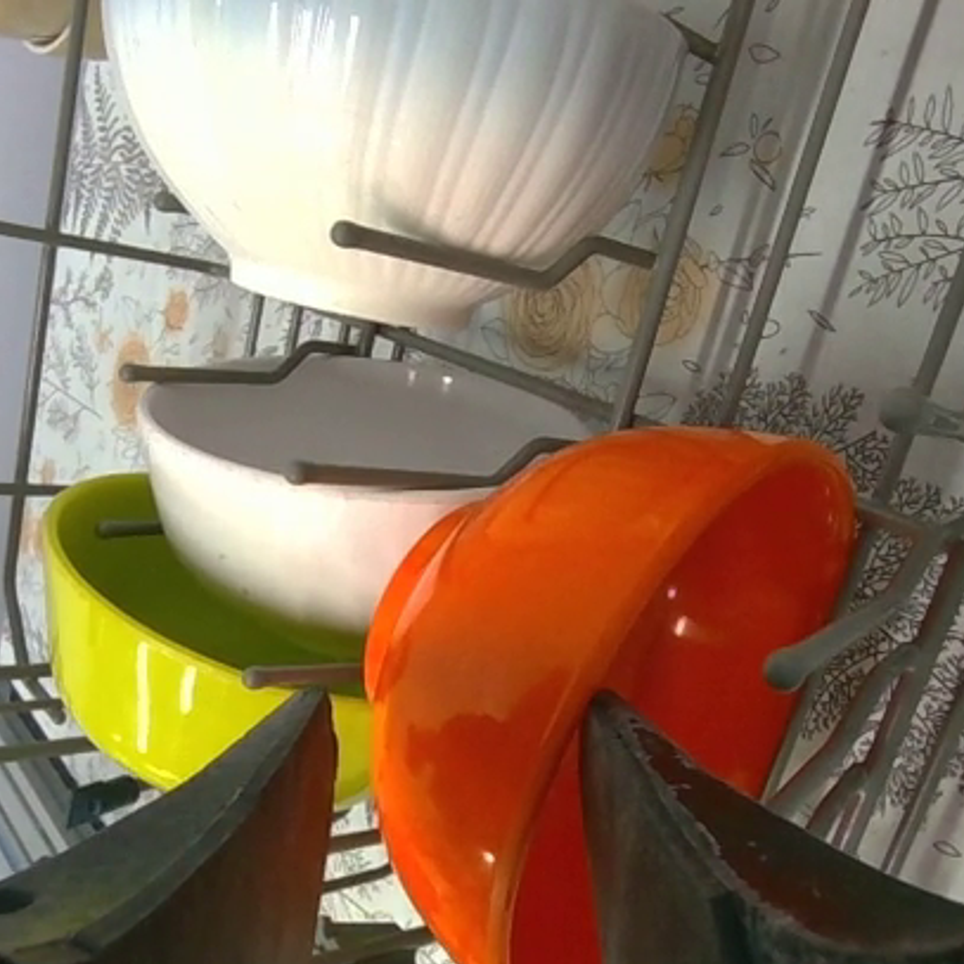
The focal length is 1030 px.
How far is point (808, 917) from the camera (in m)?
0.07
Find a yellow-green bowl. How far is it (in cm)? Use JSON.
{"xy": [152, 645], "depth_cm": 20.9}
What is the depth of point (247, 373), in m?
0.27
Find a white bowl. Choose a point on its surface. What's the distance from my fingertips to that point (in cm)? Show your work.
Where the fingertips would meet: pixel (454, 706), depth ≈ 14.9 cm
White bowl: pixel (439, 119), depth ≈ 17.3 cm
Ahead = object depth − fingertip depth = 17.3 − 14.9 = 2.4 cm
Right of the fingertips ≈ -0.3 cm
Down from the fingertips ≈ -9.6 cm
Straight-line distance = √(ahead² + right² + down²) = √(2.4² + (-0.3)² + (-9.6)²) = 9.9 cm
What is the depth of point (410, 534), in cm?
20.9
